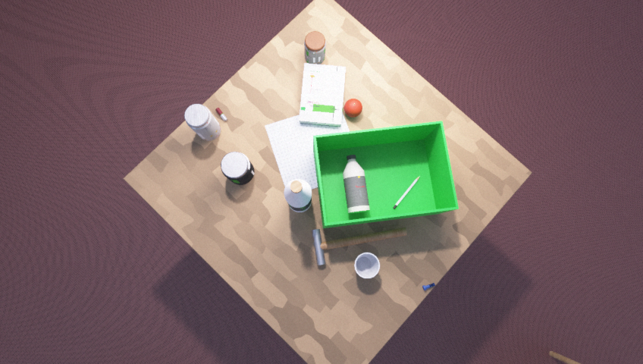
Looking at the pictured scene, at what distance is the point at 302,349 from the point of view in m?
1.143

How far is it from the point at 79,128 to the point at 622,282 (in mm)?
3248

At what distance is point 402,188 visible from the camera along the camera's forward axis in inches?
48.41

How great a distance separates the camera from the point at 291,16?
7.717 feet

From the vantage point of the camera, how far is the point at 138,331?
6.627 feet

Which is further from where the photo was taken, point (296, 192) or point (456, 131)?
point (456, 131)

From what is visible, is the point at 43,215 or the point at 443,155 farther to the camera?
the point at 43,215

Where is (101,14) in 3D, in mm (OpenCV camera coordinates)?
(-1362, -1039, 2321)

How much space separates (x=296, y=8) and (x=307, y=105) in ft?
4.595

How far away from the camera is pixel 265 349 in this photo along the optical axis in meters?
2.022

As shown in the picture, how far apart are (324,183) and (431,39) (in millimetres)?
1591

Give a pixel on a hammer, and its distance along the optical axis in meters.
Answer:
(349, 241), 1.176 meters

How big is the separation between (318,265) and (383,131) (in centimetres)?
46.2

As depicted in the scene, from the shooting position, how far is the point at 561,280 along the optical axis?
6.968 ft

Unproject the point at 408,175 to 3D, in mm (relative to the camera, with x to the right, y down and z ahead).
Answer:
(286, -21, 1237)

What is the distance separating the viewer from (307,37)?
119.7 cm

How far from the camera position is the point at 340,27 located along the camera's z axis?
132.4cm

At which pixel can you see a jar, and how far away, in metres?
[202,122], 1.100 metres

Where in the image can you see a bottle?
(355,186)

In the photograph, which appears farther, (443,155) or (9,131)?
(9,131)
